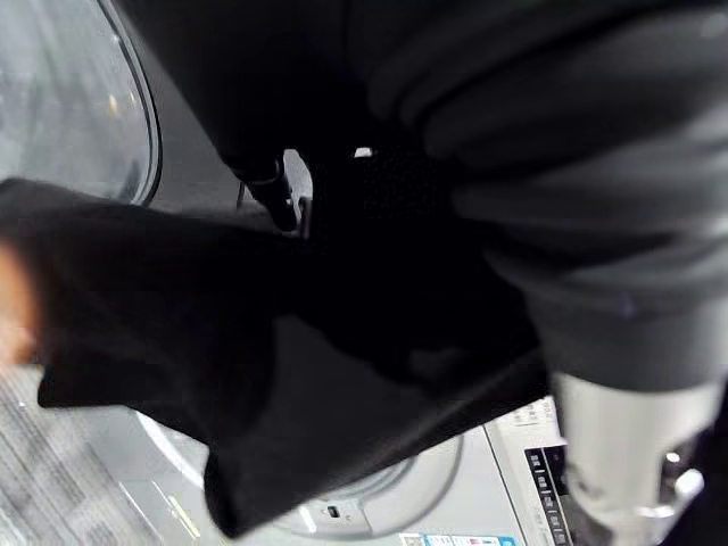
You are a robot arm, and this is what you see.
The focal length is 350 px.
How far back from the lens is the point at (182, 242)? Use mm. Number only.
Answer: 121
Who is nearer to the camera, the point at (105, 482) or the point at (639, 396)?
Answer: point at (639, 396)
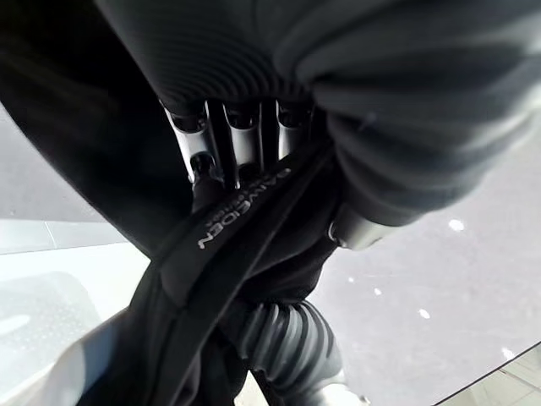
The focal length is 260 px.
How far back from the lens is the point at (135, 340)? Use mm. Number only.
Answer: 79
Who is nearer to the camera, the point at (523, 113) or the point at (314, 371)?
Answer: point at (523, 113)
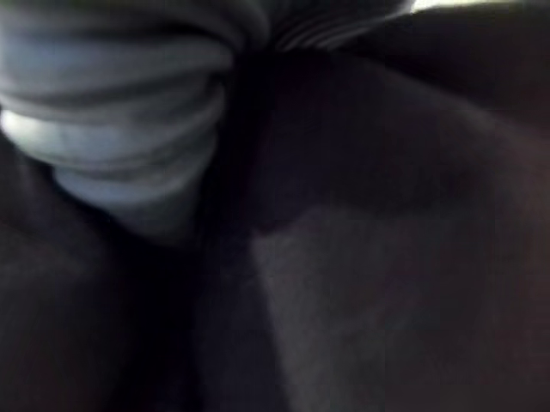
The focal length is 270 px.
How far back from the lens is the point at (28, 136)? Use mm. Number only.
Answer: 63
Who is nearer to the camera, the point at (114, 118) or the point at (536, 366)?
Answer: point at (536, 366)
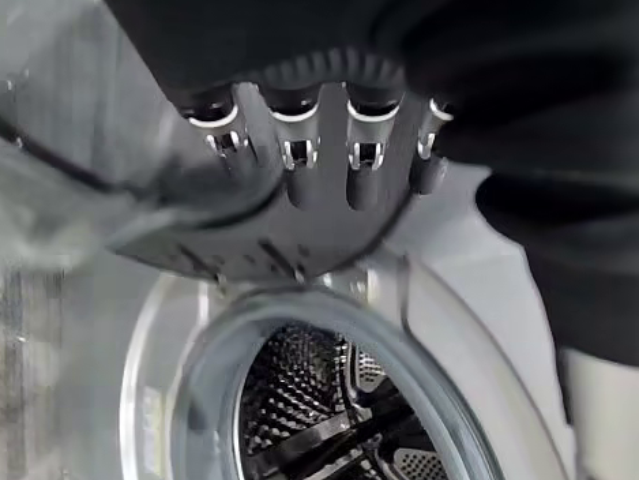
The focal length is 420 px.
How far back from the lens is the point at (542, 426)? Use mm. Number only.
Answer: 213
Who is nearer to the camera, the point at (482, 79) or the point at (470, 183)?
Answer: point at (482, 79)
